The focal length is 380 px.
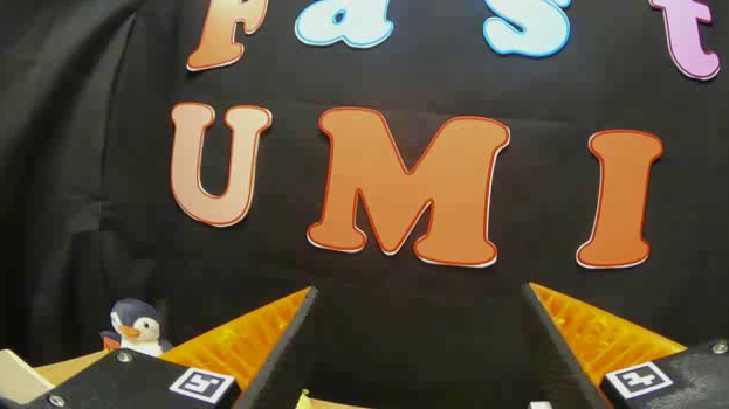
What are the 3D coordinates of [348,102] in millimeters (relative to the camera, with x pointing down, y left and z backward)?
(-230, 36, -736)

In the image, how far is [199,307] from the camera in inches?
33.52

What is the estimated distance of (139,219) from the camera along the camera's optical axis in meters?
0.899

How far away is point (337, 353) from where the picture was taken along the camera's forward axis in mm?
744

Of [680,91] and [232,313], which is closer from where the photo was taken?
[680,91]

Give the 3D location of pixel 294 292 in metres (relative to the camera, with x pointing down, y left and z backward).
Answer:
(0.214, 0.148, -0.777)

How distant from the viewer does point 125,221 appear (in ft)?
2.944

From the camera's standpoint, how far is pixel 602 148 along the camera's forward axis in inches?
23.92

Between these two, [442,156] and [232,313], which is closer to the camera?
[442,156]

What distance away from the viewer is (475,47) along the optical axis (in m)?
0.662

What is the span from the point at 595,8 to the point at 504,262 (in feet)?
2.055

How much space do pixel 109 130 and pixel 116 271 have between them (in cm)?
44.4

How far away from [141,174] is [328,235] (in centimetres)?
55.4

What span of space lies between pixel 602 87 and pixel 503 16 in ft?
0.849

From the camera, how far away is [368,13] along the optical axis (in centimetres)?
71.7

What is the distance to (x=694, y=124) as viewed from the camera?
1.794ft

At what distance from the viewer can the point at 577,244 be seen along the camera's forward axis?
631 mm

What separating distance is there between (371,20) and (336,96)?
0.204 meters

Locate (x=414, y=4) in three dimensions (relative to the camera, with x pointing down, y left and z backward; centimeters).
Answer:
(-47.5, -9.5, -69.0)

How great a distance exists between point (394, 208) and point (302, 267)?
23.7cm
